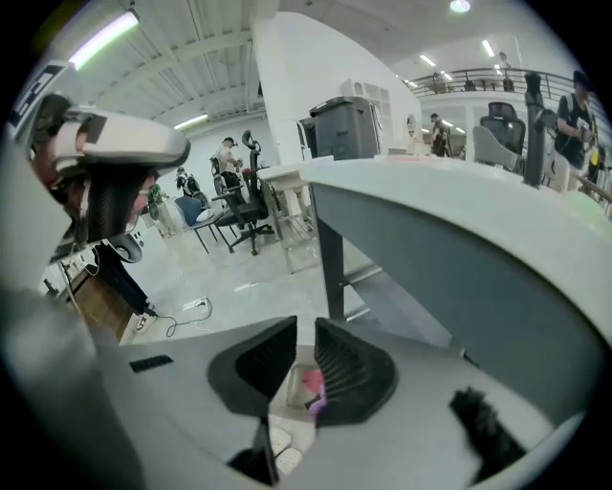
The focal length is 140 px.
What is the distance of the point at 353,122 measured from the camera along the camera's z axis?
960 mm

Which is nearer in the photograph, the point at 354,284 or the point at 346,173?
the point at 346,173

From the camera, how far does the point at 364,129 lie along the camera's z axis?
101.6cm

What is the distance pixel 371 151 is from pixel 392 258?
4.742 ft

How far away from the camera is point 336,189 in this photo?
19.1cm

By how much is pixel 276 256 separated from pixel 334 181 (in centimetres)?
127.2

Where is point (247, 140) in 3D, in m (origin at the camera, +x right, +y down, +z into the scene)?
(-0.580, -0.998, 1.101)

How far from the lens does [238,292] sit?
41.84 inches

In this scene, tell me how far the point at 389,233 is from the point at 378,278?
0.37m

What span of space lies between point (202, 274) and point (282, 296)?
102.4 cm

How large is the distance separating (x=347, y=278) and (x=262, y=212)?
1246 mm

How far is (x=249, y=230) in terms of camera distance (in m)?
1.76

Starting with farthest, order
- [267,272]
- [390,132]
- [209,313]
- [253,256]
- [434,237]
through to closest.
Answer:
1. [390,132]
2. [253,256]
3. [267,272]
4. [209,313]
5. [434,237]

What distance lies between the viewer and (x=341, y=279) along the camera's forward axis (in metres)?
0.43

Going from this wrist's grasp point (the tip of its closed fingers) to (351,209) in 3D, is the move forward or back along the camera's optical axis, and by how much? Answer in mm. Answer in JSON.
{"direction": "forward", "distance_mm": 63}

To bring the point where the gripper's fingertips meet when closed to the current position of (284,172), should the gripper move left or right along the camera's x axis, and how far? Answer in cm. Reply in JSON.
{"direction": "left", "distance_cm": 13.4}

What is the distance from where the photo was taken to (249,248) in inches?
63.16

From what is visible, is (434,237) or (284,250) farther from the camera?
(284,250)

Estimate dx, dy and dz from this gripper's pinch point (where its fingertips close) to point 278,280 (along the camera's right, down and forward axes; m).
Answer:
(-0.236, 0.215, 1.003)

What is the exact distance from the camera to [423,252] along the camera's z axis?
0.09 m

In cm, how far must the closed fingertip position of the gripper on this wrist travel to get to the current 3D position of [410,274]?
9.8

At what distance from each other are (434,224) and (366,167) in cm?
7.1

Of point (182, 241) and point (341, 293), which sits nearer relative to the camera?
point (341, 293)

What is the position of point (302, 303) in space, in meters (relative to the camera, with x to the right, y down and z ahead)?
(-0.044, 0.370, 0.901)

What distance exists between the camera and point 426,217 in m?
0.08

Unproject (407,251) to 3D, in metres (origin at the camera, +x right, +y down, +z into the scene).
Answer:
(0.081, 0.003, 0.105)

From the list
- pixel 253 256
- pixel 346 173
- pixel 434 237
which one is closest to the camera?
pixel 434 237
